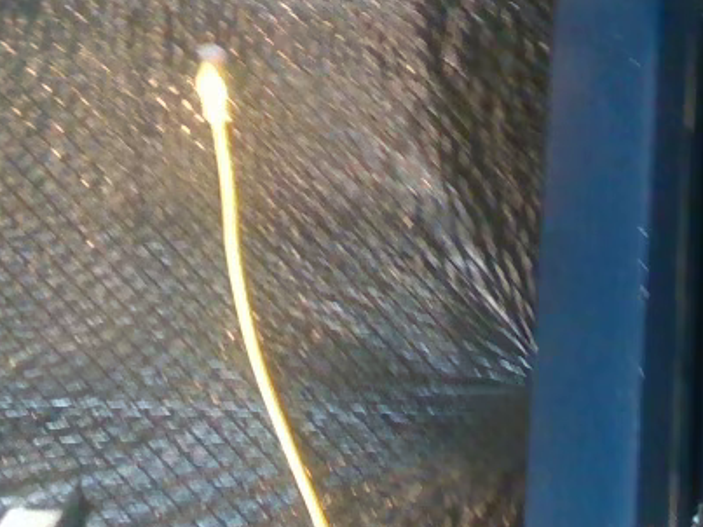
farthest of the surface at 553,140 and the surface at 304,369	The surface at 553,140.
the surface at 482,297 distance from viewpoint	54.4 centimeters.
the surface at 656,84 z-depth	61.6 centimeters.
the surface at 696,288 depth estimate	56.9 centimeters.
